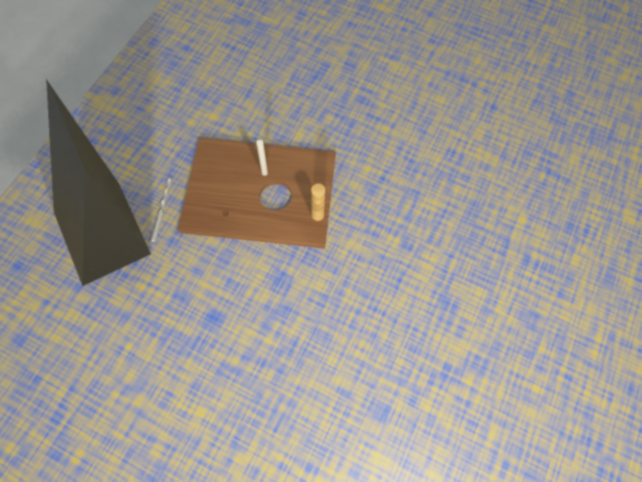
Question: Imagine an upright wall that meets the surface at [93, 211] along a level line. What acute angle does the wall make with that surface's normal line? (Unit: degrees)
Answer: about 90°

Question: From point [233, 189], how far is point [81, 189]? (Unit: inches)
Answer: about 8.3 inches

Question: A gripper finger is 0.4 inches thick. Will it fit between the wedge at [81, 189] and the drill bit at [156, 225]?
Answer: no

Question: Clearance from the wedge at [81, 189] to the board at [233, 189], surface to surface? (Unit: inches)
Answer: about 1.6 inches

